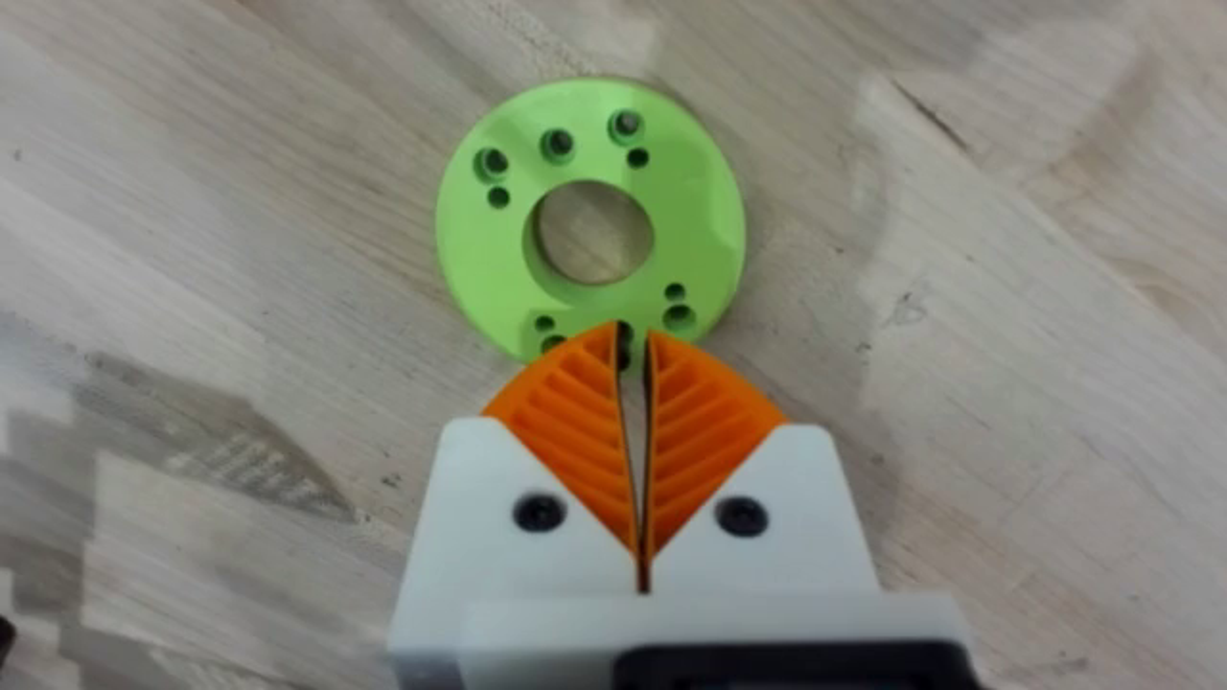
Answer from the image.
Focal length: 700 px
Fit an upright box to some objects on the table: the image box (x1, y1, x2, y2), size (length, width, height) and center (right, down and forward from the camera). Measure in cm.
- green plastic ring: [435, 79, 746, 366]; [8.6, 7.7, 1.9]; [-0.7, -3.7, 20.6] cm

